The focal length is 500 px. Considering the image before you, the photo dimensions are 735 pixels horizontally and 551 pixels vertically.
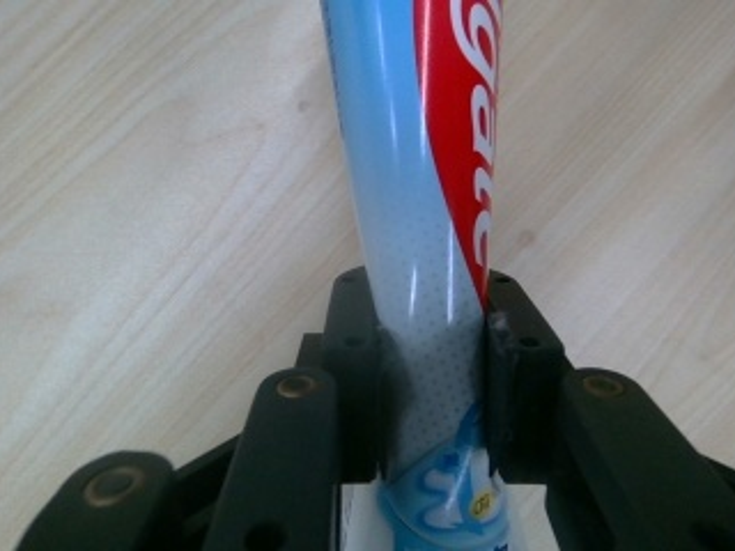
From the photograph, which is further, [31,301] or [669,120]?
[669,120]

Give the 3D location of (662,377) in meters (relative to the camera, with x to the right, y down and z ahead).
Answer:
(0.107, 0.037, 0.178)

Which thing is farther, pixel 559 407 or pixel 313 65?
pixel 313 65

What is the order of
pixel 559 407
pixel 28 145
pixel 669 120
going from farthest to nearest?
pixel 669 120 → pixel 28 145 → pixel 559 407

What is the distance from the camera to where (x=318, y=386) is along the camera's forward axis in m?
0.071

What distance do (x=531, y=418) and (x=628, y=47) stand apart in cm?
15.3

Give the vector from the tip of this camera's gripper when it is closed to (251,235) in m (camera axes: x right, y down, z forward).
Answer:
(-0.047, -0.020, 0.042)

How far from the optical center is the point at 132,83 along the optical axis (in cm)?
14.8

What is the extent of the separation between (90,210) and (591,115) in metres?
0.164

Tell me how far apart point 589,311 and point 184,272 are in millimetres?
135

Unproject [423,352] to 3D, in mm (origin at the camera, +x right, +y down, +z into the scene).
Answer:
(9, 13, 83)

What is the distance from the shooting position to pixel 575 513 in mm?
67

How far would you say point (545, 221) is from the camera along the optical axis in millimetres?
169

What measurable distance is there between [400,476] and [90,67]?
5.62 inches

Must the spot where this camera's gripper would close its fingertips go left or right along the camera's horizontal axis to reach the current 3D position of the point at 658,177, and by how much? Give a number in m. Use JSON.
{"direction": "right", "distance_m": 0.092}

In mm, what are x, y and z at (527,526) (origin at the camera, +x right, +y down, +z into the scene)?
(57, 90, 176)

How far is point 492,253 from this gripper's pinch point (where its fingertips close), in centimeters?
6.3

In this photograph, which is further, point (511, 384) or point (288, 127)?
point (288, 127)

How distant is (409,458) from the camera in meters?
0.084

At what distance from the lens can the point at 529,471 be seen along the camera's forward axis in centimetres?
7.8

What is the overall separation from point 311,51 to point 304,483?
0.450 feet

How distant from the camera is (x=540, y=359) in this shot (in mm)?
74

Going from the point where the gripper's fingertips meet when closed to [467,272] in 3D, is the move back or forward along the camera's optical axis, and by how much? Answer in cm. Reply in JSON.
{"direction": "back", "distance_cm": 3.1}

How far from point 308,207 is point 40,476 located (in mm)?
115

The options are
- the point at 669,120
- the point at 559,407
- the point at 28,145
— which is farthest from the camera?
the point at 669,120

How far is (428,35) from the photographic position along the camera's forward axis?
7.5cm

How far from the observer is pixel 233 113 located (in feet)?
0.500
